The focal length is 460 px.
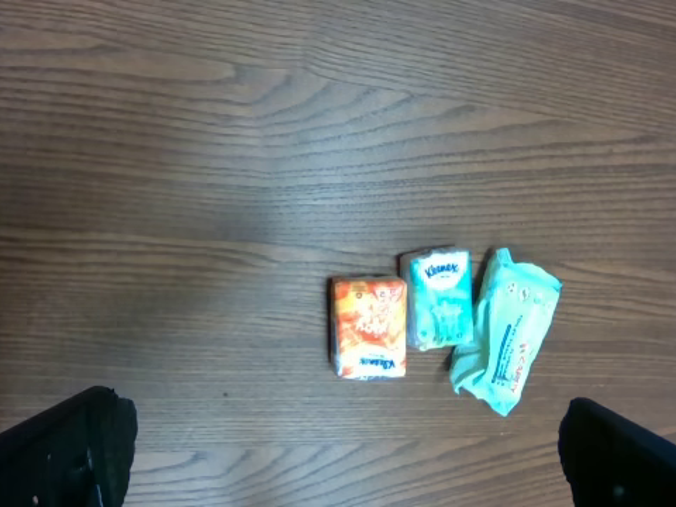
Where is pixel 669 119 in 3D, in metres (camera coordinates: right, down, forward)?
(0.301, -0.122, 0.406)

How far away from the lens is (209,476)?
0.35 m

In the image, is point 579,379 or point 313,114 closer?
point 313,114

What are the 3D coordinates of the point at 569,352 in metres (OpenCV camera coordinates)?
(0.214, 0.092, 0.416)

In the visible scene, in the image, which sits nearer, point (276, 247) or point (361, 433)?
point (276, 247)

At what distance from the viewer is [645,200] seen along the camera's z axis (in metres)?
0.41

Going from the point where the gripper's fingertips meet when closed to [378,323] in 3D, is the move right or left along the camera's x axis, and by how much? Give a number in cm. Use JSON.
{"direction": "right", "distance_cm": 2.9}

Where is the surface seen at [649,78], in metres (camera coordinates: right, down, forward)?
(0.275, -0.154, 0.395)

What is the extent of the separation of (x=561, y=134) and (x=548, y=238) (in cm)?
8.8

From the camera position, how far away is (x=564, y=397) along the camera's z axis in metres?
0.42

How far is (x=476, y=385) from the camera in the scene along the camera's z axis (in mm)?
372

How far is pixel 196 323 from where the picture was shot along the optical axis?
331mm

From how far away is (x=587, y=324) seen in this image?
16.41 inches

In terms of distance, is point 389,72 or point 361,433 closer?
point 389,72

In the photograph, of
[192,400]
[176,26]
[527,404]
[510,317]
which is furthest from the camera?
[527,404]

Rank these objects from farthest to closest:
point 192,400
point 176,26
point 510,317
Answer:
point 510,317 → point 192,400 → point 176,26

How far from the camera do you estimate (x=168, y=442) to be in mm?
339

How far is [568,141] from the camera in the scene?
1.260ft

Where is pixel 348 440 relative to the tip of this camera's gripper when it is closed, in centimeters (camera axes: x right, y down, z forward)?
(0.8, 11.9, 27.9)

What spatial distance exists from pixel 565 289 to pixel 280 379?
0.26 m

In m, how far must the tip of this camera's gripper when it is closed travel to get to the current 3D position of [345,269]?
0.26

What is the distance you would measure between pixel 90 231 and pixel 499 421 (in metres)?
0.37

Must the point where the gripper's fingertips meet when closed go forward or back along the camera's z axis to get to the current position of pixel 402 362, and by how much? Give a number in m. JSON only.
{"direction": "forward", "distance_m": 0.245}

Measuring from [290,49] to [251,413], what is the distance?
268mm

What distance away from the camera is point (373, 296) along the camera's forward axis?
328 mm

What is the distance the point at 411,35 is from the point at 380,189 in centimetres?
11.6

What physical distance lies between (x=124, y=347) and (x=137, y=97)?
17.0 centimetres
